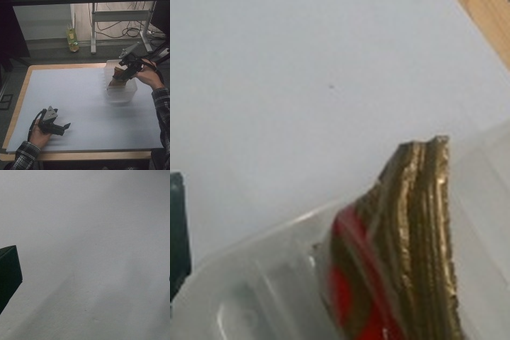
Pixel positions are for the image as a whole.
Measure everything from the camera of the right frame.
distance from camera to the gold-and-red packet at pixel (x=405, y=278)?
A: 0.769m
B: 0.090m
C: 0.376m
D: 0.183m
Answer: B
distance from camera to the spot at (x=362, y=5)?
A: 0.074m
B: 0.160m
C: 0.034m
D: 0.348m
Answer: D
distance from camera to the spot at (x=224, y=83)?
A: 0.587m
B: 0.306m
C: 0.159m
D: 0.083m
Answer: B
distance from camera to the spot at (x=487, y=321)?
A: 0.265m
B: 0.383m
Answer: A
